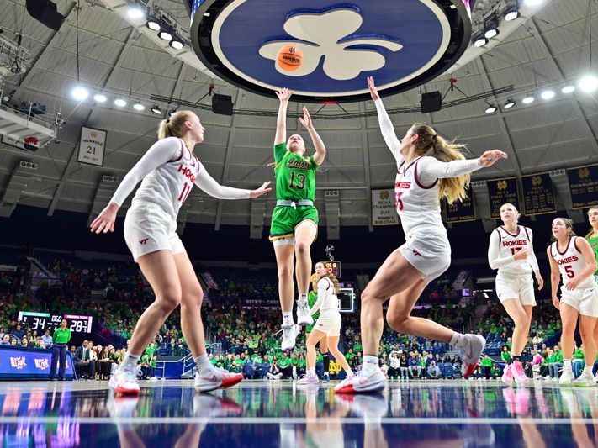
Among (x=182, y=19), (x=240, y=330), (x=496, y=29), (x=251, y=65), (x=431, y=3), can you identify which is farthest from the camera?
(x=240, y=330)

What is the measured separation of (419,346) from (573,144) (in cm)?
1205

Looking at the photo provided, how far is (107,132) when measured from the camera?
23.0 m

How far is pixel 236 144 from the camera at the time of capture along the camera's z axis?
24650 mm

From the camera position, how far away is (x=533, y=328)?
23414mm

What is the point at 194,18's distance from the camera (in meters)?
7.81

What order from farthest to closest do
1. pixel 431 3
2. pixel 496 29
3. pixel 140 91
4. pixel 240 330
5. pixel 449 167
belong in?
pixel 240 330, pixel 140 91, pixel 496 29, pixel 431 3, pixel 449 167

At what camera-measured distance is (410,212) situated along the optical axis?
12.4 ft

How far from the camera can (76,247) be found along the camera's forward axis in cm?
2956

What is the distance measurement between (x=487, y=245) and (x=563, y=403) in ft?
94.3

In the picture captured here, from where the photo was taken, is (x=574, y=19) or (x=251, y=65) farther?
(x=574, y=19)

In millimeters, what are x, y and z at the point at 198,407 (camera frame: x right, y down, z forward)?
(-499, 915, 2463)

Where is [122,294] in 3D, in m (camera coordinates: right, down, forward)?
(-9.82, 3.93, 27.48)

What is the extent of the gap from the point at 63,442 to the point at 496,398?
259 cm

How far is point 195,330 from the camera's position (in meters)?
3.76

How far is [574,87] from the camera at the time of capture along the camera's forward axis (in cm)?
1870

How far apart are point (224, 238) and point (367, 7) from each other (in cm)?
2452

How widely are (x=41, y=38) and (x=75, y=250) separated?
47.9ft

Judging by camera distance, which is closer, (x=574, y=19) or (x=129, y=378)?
(x=129, y=378)

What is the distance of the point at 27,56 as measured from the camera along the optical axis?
59.6 ft

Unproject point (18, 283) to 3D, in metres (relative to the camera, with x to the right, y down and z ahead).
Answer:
(-14.35, 3.06, 25.38)

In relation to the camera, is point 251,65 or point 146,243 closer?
point 146,243

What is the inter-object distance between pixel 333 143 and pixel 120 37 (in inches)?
429
